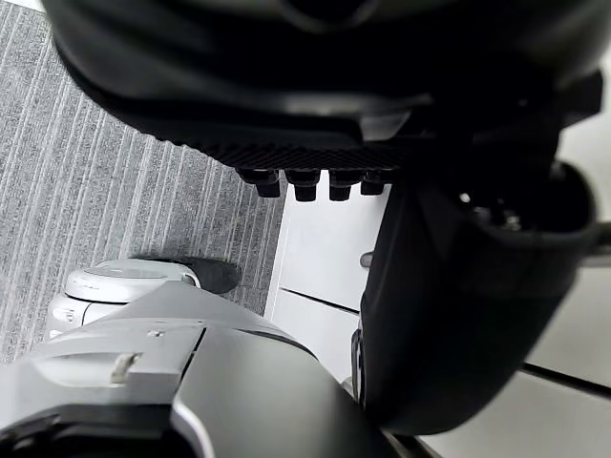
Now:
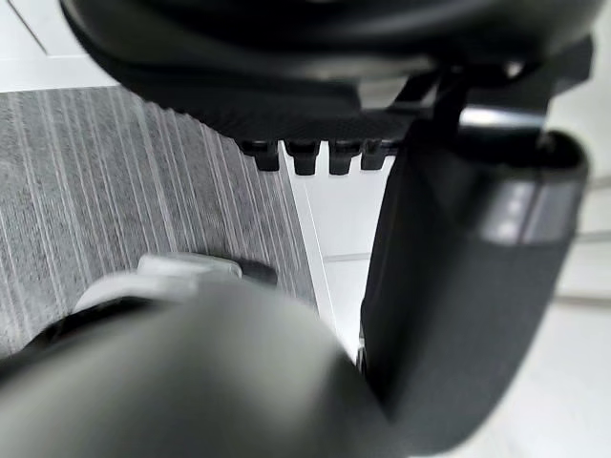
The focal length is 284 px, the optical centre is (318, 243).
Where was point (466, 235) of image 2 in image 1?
on the gripper
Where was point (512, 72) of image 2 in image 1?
moved
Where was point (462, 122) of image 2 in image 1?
moved
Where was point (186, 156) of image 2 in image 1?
hidden
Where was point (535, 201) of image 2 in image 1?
moved
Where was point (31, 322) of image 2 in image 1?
out of view
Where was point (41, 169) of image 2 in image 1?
[45, 91]
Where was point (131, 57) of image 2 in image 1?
on the gripper
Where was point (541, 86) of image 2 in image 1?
on the gripper
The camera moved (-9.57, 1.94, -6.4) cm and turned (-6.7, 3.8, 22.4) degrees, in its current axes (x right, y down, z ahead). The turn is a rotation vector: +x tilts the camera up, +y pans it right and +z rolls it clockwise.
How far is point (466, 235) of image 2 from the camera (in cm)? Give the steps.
Match in image 1: it moves with the camera, so can't triangulate
Depth ≈ 4.2 cm
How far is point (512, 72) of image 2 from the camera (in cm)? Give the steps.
Match in image 1: it moved, so can't triangulate
Depth ≈ 4.2 cm
